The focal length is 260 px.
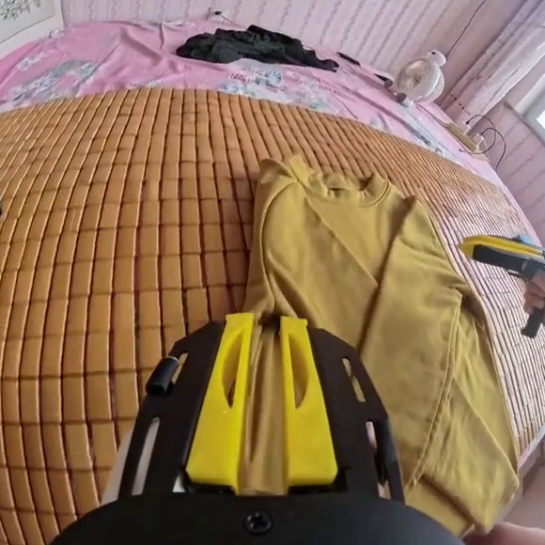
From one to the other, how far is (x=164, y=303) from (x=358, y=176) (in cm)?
41.9

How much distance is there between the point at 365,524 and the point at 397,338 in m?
0.30

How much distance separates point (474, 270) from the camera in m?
0.47

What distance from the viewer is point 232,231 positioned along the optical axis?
317mm

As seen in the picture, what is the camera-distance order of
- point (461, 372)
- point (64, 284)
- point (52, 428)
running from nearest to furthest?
point (52, 428) < point (64, 284) < point (461, 372)

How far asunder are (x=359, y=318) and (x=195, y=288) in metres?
0.19

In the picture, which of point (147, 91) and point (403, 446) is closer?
point (403, 446)

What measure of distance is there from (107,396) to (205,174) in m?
0.30

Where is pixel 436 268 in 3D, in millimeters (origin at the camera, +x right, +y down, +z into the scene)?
(280, -15, 405)

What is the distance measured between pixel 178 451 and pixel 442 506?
0.36 m

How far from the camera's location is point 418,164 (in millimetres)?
640

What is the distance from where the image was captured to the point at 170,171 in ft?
1.13

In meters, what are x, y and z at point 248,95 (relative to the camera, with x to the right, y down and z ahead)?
(-0.054, -0.419, 0.553)

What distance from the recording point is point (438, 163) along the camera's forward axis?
2.349ft

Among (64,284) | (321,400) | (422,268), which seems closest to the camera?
(321,400)

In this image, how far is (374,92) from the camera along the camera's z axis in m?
0.92

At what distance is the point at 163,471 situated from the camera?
51 millimetres

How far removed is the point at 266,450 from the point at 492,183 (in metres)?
1.38

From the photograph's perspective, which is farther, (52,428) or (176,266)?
(176,266)

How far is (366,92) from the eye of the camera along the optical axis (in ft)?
2.87

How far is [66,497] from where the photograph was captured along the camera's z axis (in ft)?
0.41

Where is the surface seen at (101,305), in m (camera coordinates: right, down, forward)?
(-0.168, 0.028, 0.226)

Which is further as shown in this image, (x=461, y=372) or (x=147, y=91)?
(x=147, y=91)
